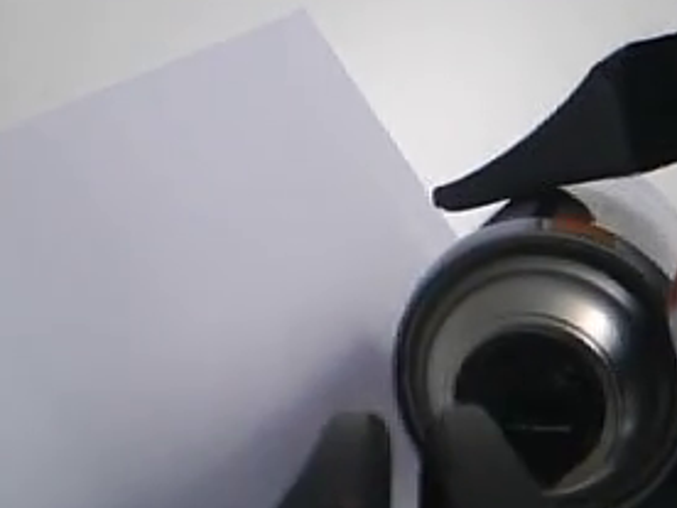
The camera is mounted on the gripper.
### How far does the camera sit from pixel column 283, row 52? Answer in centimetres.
39.1 centimetres

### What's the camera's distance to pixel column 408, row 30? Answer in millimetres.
417 millimetres

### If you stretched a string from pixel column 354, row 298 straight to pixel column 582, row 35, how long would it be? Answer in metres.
0.156 metres

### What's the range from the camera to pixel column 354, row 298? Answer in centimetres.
36.9 centimetres

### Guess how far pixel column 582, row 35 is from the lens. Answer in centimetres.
45.4 centimetres

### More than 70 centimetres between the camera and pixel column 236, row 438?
nope

